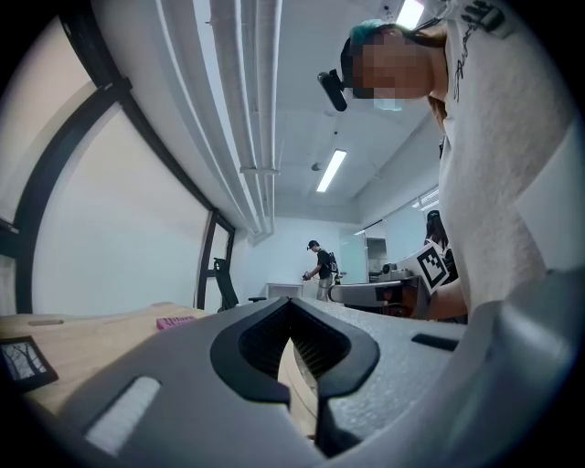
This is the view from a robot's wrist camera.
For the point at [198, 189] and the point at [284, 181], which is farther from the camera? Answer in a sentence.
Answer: Out of the point at [198, 189] and the point at [284, 181], the one further from the camera is the point at [284, 181].
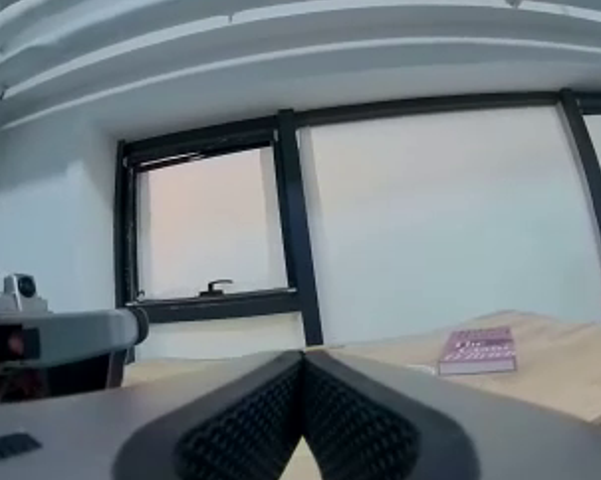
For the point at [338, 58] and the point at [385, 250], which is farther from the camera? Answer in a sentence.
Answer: Out of the point at [338, 58] and the point at [385, 250], the one further from the camera is the point at [385, 250].
